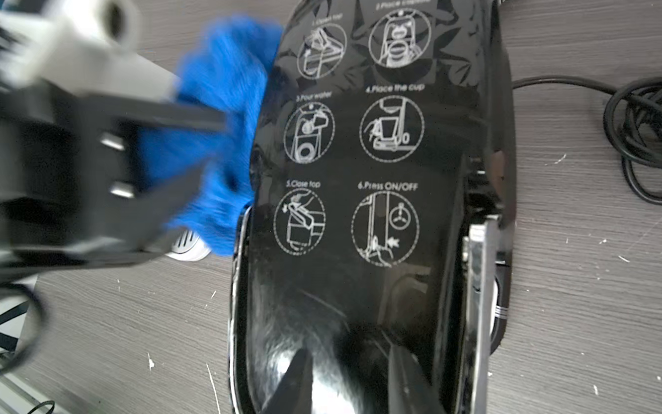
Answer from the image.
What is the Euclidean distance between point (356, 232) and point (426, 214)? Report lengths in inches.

They're about 0.9 inches apart.

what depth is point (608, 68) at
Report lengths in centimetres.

It's about 27.3 centimetres away.

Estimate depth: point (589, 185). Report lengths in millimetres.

Close to 272 millimetres.

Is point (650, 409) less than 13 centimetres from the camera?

no

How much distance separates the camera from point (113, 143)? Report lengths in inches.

It's about 5.7 inches away.

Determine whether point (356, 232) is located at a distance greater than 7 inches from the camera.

no

